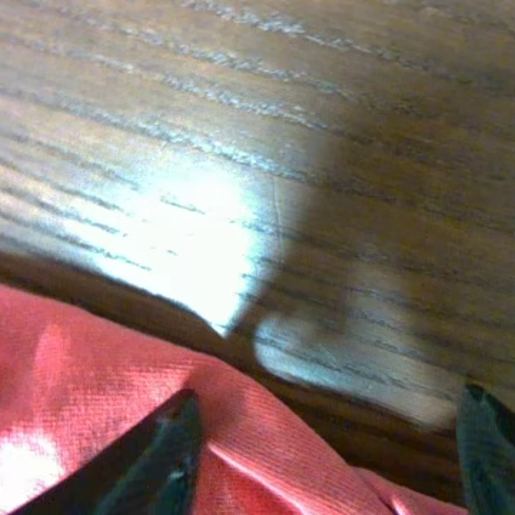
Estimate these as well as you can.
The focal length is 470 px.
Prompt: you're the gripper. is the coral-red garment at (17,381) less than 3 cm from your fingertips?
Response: no

